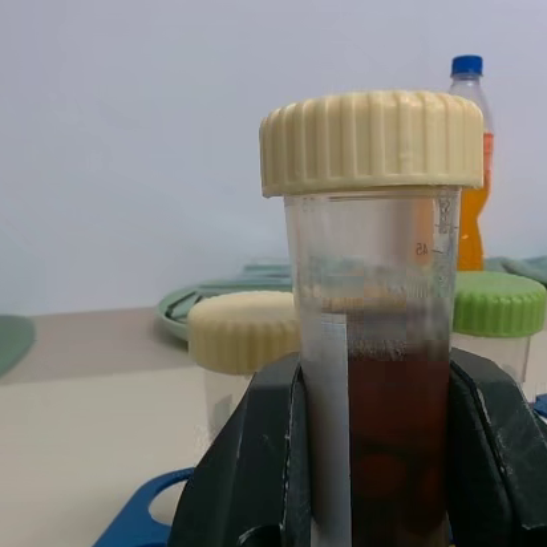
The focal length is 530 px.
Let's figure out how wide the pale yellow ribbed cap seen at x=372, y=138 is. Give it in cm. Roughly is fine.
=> 1 cm.
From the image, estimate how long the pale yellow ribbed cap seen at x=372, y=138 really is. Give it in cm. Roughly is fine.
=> 3 cm.
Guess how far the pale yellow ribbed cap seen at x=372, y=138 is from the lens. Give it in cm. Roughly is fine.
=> 7 cm.
